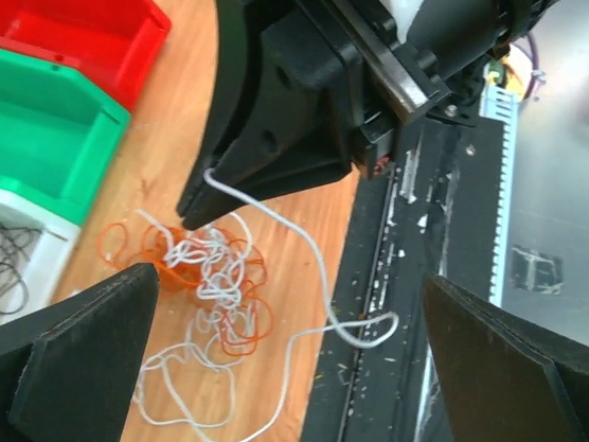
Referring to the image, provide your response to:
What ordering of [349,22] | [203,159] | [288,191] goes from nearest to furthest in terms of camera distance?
[349,22] < [203,159] < [288,191]

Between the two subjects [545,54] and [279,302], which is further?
[545,54]

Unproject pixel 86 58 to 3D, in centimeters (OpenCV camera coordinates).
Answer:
(-22.3, -17.4, 48.6)

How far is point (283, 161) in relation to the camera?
7.39 inches

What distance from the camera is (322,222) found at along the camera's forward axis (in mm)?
463

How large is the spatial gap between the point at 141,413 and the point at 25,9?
0.44 metres

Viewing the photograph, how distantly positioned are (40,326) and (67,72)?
366mm

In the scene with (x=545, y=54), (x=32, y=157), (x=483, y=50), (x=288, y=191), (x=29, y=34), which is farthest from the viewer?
(x=545, y=54)

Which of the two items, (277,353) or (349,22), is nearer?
(349,22)

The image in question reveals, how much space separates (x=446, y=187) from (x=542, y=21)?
0.980 ft

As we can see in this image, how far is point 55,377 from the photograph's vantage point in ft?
0.28

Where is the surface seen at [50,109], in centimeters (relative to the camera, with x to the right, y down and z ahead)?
(-24.2, -11.0, 44.8)

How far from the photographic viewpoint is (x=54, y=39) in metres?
0.49

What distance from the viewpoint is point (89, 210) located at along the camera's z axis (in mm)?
433

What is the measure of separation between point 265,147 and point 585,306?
1.488 feet

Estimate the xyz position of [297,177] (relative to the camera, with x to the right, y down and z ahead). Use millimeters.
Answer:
(1, -20, 207)

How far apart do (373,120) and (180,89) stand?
38.2 centimetres

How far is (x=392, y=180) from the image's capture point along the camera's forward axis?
49.3cm

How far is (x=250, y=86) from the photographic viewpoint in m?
0.15

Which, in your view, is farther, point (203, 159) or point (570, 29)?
point (570, 29)

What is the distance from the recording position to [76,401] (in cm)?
9.5

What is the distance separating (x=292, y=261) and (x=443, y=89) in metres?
0.33

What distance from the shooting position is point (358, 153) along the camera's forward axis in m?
0.17
